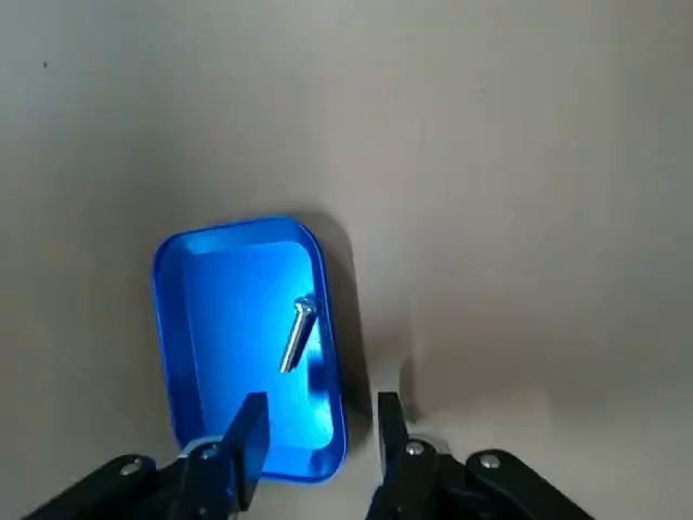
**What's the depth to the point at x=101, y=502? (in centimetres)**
9.0 centimetres

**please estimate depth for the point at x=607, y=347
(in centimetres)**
13.3 centimetres

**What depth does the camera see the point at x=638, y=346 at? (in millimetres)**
130 millimetres

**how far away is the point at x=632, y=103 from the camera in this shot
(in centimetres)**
12.6 centimetres

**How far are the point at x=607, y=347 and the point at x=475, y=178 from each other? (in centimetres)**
7.0 centimetres

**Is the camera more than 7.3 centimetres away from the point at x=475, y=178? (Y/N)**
Y

